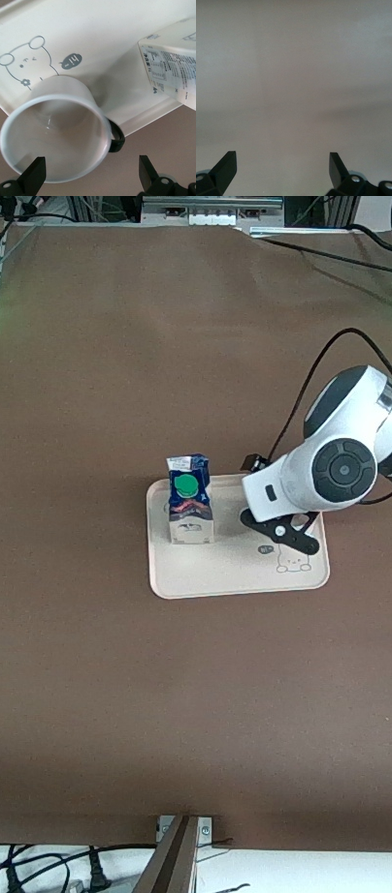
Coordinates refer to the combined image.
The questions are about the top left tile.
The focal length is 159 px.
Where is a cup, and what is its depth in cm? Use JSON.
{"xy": [55, 130], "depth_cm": 22.4}
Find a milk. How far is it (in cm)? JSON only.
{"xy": [192, 69], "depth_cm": 14.3}
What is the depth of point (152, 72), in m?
0.215
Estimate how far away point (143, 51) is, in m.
0.211
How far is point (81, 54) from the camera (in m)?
0.202
